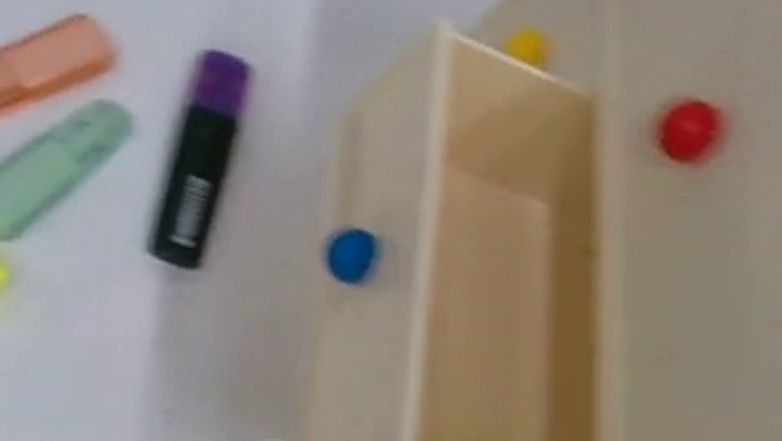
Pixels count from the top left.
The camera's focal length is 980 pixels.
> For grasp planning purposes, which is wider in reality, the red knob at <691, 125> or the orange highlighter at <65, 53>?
orange highlighter
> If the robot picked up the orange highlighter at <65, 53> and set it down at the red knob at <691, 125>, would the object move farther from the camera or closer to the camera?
closer
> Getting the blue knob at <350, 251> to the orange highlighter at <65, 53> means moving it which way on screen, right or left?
left
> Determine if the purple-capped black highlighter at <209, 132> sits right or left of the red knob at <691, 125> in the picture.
left
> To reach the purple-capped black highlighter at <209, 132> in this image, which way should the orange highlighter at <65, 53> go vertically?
down
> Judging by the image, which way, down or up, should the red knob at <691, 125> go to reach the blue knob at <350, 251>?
down
